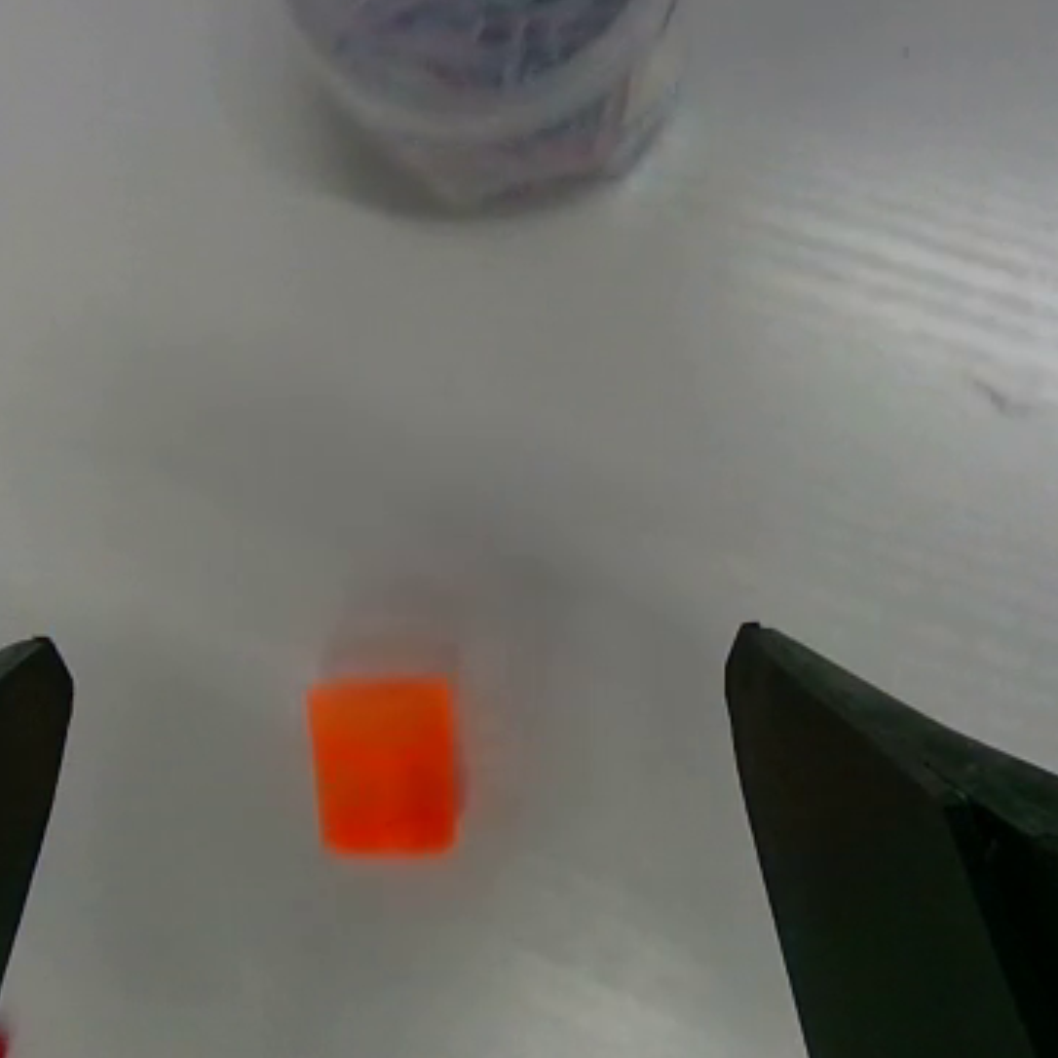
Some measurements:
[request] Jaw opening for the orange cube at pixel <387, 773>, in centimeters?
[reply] about 3 cm
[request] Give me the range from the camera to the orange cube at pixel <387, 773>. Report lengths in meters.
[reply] about 0.22 m
